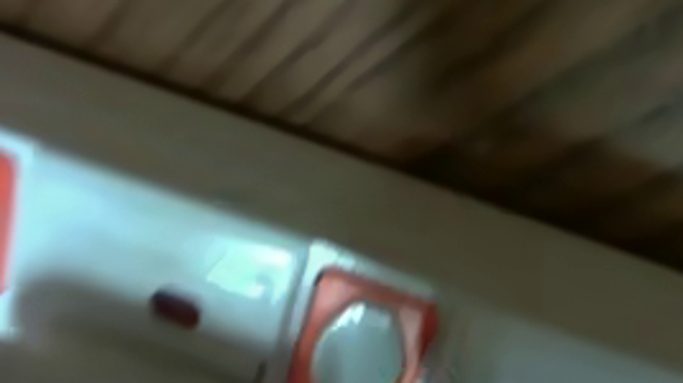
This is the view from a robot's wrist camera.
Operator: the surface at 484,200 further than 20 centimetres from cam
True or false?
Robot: false
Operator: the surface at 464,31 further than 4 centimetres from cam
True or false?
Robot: true
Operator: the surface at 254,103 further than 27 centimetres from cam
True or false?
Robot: false
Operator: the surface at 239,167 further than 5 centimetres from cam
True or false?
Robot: true
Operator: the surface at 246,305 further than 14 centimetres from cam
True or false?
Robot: false
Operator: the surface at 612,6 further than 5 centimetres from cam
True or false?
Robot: true
